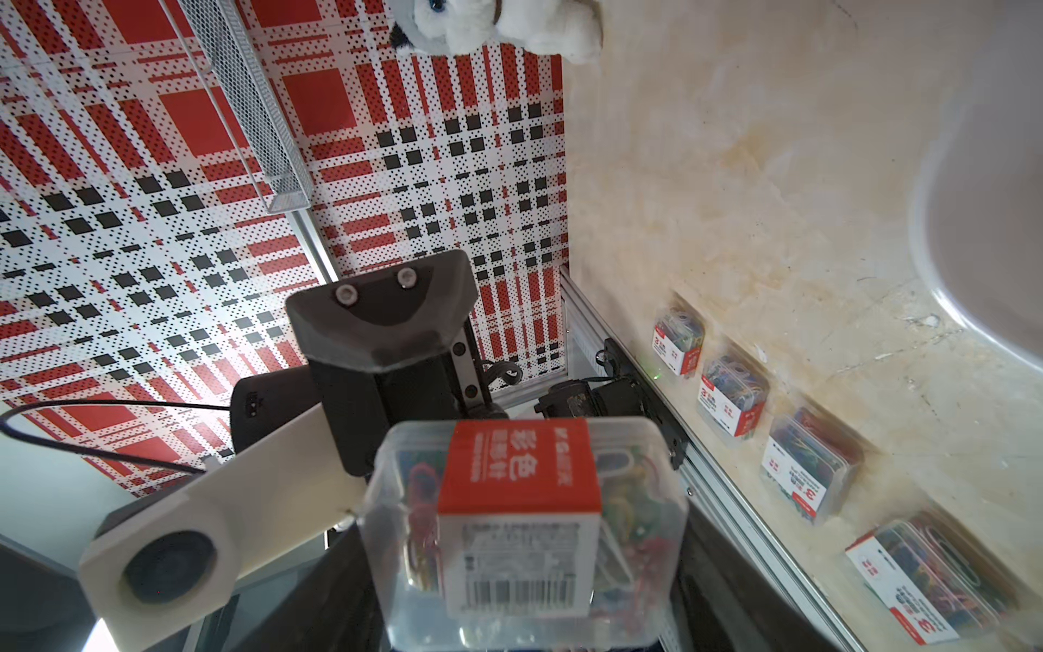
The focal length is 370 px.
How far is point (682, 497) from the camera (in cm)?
7.4
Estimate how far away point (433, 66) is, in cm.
52.4
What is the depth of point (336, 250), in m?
0.613
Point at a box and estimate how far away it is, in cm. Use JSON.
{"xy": [805, 465], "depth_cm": 25.8}
